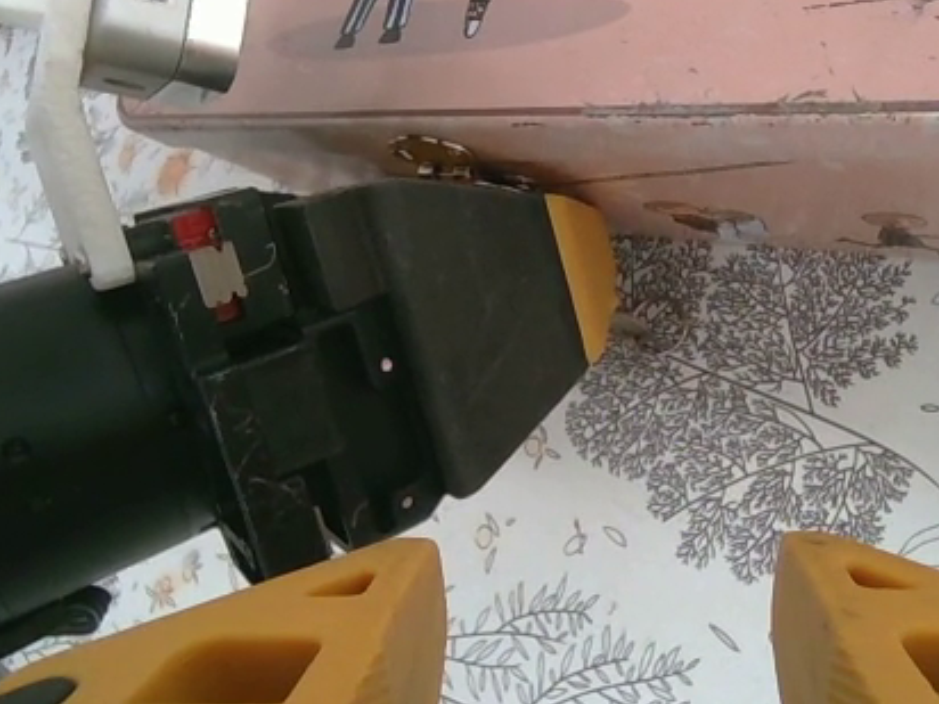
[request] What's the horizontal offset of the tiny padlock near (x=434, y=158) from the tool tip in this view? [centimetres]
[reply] 3.8 centimeters left.
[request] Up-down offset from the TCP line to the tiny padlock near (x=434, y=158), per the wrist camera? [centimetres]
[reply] 0.4 centimeters up.
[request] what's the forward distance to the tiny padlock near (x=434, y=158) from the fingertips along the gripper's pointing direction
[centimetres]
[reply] 11.8 centimeters.
